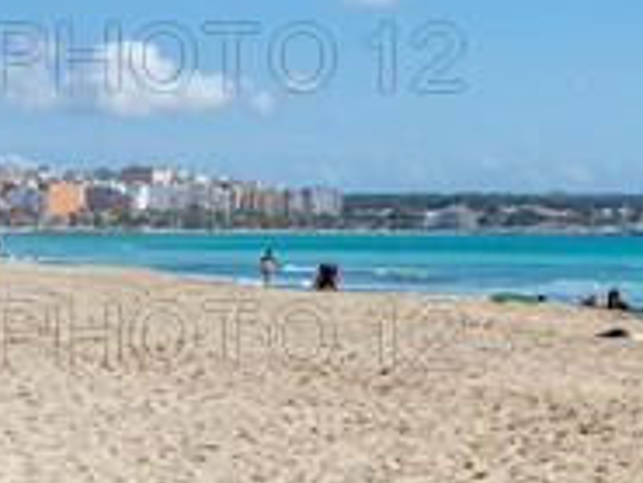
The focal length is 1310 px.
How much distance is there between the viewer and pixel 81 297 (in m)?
28.8

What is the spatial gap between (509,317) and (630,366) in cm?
964

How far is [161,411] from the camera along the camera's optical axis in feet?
38.1

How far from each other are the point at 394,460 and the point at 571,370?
7.14 m

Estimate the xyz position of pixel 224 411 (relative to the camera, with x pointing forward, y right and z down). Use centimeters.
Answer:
(1187, -89, 156)

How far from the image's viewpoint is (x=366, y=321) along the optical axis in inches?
945

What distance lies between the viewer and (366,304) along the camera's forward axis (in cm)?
2995

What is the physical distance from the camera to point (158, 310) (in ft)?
81.3

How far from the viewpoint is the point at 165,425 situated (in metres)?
10.9

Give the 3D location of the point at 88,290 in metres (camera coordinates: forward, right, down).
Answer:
(32.53, -5.78, 1.23)

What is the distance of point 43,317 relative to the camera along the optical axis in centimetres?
2184

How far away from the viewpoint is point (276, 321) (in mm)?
23258

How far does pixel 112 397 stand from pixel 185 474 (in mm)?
3348

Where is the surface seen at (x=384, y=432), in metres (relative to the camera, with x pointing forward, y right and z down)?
(11.23, 0.54, 1.66)

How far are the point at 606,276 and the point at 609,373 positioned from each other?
173 ft

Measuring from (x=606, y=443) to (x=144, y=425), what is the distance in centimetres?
394

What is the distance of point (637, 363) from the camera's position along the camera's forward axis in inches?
696

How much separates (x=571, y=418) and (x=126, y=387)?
439cm
